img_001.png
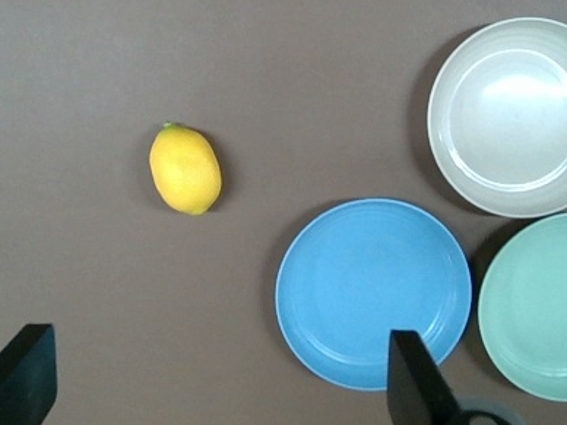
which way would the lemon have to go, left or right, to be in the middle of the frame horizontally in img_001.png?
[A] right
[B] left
A
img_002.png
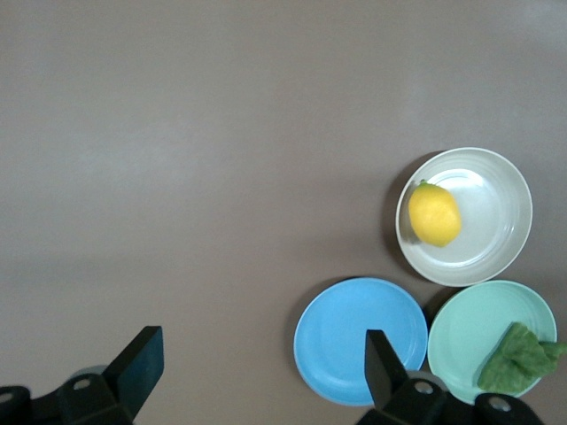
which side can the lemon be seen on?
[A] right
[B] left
A
